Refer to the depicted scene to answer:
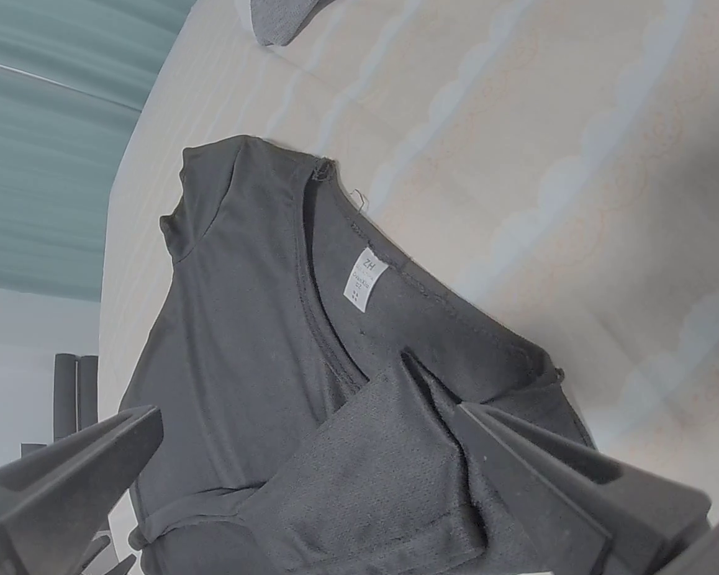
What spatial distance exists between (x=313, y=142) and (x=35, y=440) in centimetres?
256.7

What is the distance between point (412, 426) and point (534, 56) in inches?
7.29

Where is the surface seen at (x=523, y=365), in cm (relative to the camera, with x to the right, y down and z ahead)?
(6.5, 3.1, 12.2)

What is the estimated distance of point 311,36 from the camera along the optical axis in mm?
240

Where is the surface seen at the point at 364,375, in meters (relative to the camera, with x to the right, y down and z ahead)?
(0.004, 0.048, 0.175)

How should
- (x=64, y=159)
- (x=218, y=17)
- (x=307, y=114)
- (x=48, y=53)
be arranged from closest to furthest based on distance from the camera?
(x=307, y=114) → (x=218, y=17) → (x=48, y=53) → (x=64, y=159)

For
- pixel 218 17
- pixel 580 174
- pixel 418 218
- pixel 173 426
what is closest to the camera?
pixel 580 174

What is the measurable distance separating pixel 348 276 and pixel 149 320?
1.282 ft

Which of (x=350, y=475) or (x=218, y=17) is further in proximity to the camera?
(x=218, y=17)

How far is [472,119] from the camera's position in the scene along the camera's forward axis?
0.147 meters

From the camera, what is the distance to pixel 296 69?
0.818 feet

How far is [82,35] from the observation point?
76.0cm

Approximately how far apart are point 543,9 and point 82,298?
113.31 inches

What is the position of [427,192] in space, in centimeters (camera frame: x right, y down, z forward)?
(3.6, -4.8, 16.1)

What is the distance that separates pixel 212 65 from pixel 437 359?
1.829 ft

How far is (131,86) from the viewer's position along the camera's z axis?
1.047m

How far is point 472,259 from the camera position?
0.144 m

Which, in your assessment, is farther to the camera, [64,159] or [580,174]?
[64,159]

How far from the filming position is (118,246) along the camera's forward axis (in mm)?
726

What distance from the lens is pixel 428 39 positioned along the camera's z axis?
0.165 m

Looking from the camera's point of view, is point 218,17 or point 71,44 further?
point 71,44

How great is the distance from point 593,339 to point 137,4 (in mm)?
1638

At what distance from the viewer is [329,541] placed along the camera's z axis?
0.160 m
